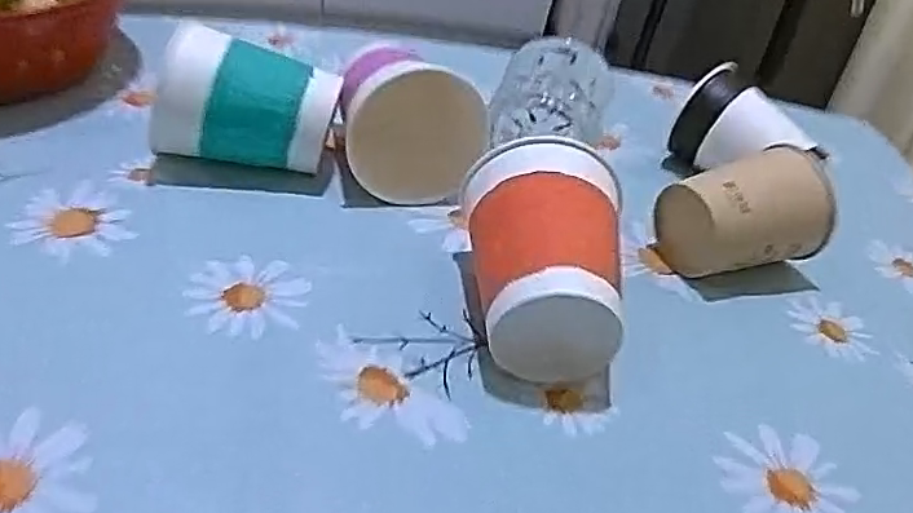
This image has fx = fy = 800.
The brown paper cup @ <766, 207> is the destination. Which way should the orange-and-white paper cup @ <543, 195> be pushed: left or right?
right
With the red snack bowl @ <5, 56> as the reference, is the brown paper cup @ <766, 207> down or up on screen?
down
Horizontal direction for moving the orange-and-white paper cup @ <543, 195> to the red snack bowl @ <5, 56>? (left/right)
left
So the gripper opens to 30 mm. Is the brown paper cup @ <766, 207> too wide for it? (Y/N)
Y
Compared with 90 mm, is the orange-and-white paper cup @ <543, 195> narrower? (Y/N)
Y
